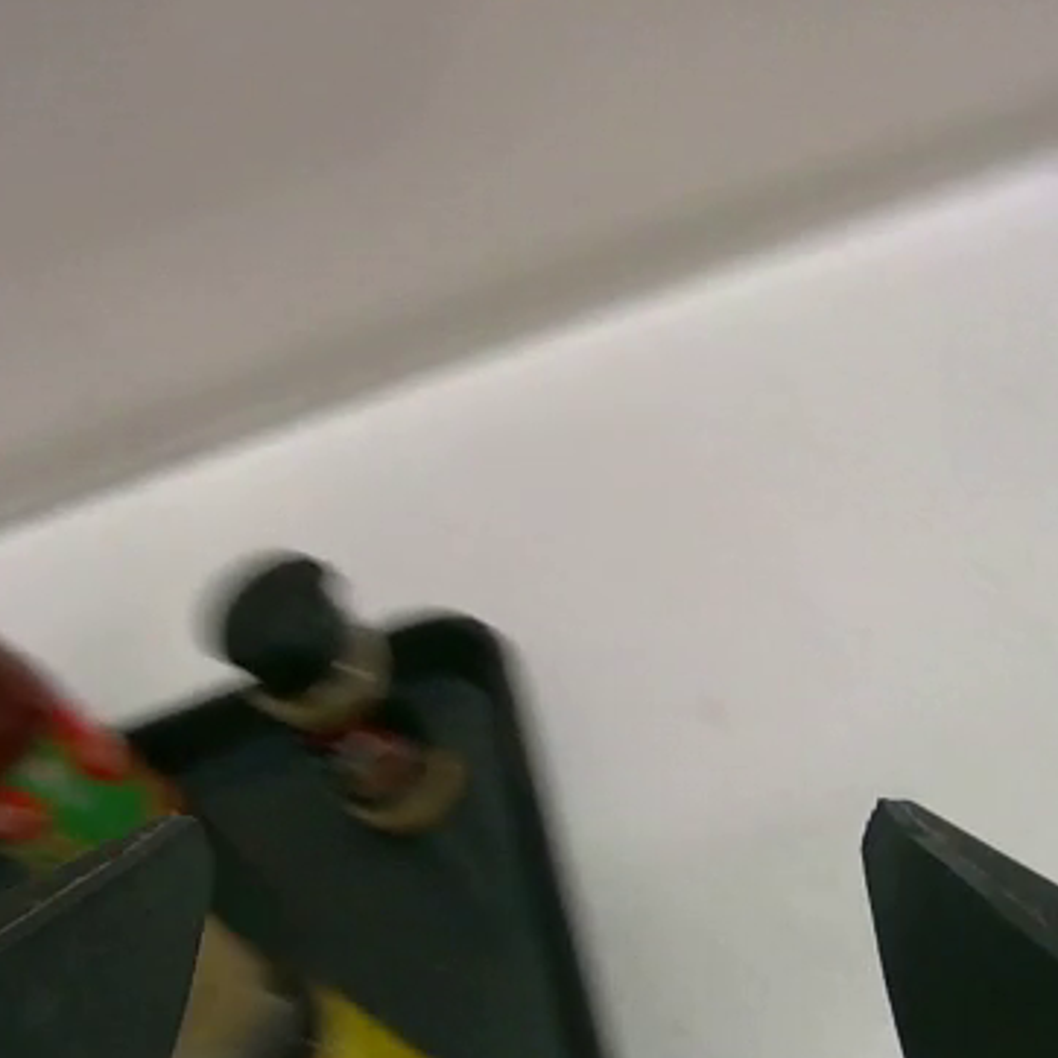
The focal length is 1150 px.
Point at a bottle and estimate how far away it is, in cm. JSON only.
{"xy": [317, 667], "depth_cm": 33.5}
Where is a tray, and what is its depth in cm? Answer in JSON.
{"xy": [445, 936], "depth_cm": 37.4}
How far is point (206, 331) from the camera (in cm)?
55.5
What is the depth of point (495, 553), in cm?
47.4
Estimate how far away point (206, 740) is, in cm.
44.4
